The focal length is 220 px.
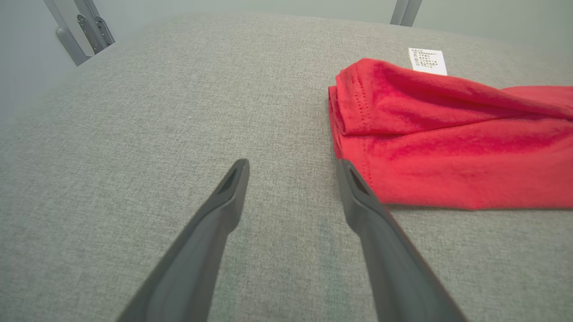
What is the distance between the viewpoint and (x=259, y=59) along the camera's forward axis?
24.8 centimetres

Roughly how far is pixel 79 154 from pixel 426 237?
251 mm

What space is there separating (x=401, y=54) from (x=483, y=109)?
0.135 meters

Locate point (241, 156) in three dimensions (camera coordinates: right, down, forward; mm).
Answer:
(-34, 3, 160)

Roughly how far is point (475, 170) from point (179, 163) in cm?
20.4

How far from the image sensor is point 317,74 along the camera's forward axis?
227mm

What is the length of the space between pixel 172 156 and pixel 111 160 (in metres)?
0.047

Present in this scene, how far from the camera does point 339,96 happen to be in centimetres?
15.6

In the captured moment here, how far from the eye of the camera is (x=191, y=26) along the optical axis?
0.329 m

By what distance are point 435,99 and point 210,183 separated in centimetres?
17.2

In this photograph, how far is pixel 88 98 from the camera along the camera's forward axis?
0.205 metres

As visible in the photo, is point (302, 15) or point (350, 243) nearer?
point (350, 243)

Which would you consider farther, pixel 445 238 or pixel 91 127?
pixel 91 127

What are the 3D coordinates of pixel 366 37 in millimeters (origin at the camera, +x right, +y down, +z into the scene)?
(108, -159, 300)

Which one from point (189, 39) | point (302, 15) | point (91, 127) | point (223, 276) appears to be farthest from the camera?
point (302, 15)

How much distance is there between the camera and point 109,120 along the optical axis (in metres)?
0.184

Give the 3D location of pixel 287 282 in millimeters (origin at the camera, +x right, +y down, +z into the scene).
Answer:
(0, 71, 116)

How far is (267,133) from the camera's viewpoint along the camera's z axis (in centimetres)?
17.4

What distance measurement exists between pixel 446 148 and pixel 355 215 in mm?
117

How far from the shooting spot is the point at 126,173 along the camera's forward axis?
0.494 feet

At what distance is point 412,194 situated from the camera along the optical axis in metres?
0.132

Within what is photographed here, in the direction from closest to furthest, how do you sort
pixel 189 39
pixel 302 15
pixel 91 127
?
pixel 91 127, pixel 189 39, pixel 302 15

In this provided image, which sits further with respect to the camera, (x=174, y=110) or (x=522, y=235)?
(x=174, y=110)
